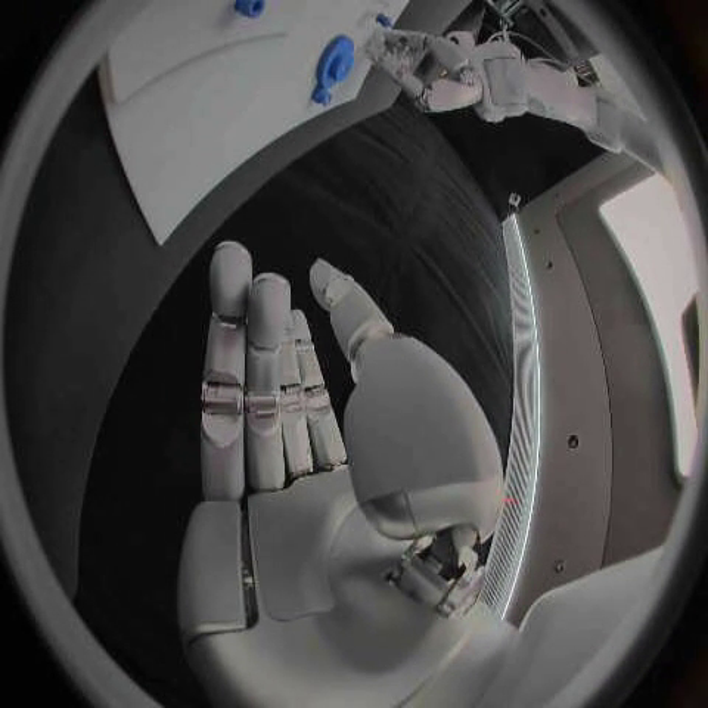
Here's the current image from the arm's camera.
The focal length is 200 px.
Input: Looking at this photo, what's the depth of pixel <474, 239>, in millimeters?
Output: Roughly 1453 millimeters
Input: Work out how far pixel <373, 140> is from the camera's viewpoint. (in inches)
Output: Roughly 40.2 inches
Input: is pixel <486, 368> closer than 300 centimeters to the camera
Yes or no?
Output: Yes
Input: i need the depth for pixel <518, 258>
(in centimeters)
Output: Roughly 186.9 centimeters
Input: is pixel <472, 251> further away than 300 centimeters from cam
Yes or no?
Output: No
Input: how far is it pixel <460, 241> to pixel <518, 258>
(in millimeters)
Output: Roughly 1448 millimeters
